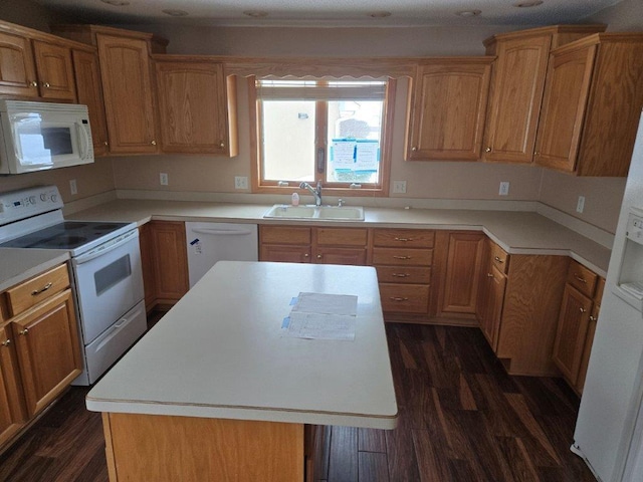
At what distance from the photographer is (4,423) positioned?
198cm

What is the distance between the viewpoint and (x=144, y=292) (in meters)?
3.21

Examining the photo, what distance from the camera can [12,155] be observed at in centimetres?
224

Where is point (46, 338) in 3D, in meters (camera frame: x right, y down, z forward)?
(-1.43, 0.51, 2.19)

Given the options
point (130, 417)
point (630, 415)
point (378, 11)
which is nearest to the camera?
point (130, 417)

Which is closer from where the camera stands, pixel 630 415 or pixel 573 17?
pixel 630 415

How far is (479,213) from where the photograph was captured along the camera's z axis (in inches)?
137

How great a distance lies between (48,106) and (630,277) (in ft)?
10.3

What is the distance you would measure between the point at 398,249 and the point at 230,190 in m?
1.61

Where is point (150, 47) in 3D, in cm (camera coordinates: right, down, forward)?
(-129, -146, 317)

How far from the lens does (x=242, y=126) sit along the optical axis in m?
3.62

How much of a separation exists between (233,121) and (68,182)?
4.42 feet

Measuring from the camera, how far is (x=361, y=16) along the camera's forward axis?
122 inches

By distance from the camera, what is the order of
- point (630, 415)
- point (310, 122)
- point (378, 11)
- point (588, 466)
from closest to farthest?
point (630, 415)
point (588, 466)
point (378, 11)
point (310, 122)

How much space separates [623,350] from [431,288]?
5.23 ft

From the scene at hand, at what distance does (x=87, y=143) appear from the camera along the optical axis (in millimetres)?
2795

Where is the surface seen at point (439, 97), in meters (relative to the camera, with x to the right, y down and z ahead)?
(0.89, -1.08, 3.18)

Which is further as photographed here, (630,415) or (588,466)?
(588,466)

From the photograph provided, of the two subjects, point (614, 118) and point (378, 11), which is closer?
point (614, 118)

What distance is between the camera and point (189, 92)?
3.29 meters

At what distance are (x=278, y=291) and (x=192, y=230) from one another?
68.6 inches

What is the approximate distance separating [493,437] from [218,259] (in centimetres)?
223

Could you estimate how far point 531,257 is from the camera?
8.45ft
